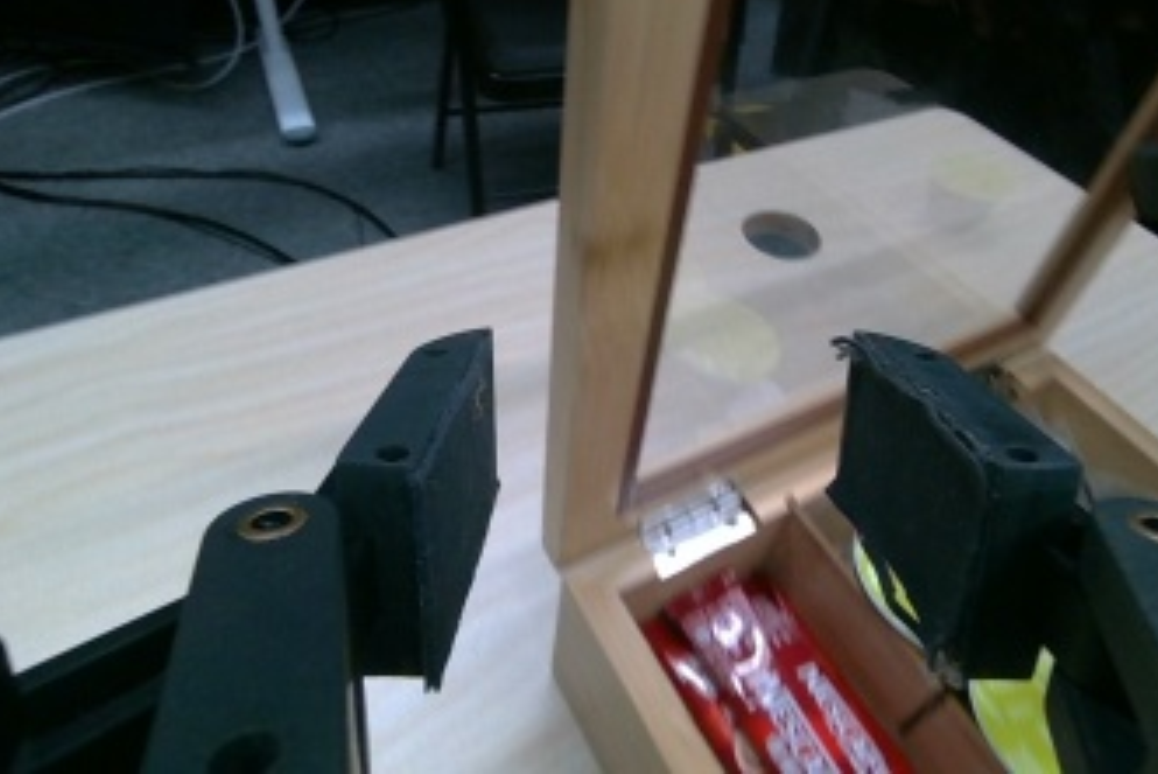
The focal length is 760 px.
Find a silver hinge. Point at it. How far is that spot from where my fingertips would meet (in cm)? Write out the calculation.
Where the fingertips would meet: at (678, 397), depth ≈ 11.2 cm
Silver hinge: at (694, 527), depth ≈ 24.2 cm
Forward = object depth − fingertip depth = 24.2 − 11.2 = 13.0 cm
Right of the fingertips ≈ 1.8 cm
Down from the fingertips ≈ 4.9 cm
Straight-line distance = √(forward² + right² + down²) = √(13.0² + 1.8² + 4.9²) = 14.0 cm
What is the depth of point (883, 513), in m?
0.092
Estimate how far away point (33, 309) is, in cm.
121.2
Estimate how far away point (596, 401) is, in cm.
18.0
